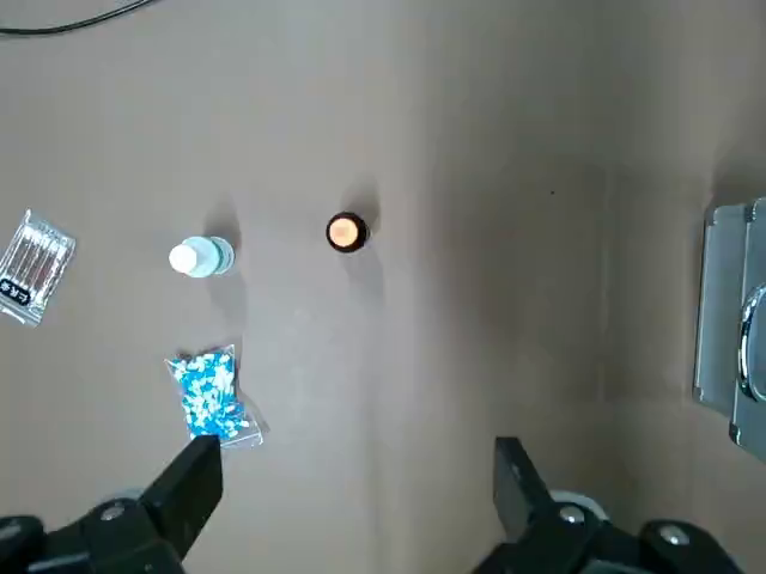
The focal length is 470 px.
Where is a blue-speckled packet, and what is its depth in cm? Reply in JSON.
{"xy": [206, 376], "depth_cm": 58.4}
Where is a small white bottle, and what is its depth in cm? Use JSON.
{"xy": [200, 257], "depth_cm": 49.5}
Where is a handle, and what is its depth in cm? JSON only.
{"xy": [748, 385], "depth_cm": 43.3}
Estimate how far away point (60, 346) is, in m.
0.59
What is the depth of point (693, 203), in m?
0.57
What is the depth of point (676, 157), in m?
0.56
